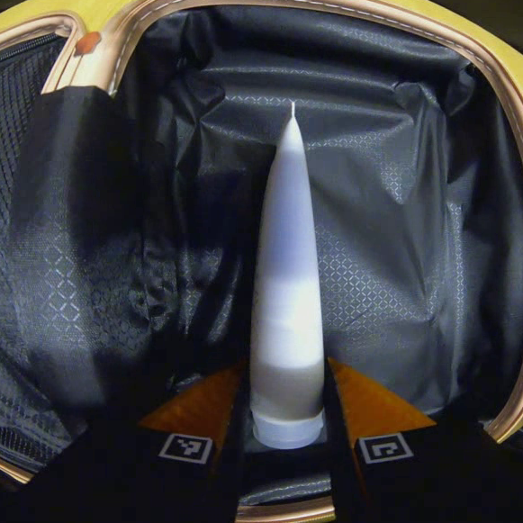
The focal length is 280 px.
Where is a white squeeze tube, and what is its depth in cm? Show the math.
Location: (287, 276)
Opposite edges: (255, 276), (319, 276)
Size in pixels = 319 - 255 = 64 px
True size ~ 2.7 cm
Distance from the camera = focal length * true size / size in pixels = 280 * 2.7 / 64 = 11.8 cm
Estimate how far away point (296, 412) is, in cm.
9.7
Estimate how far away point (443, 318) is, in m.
0.182
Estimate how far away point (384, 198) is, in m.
0.172
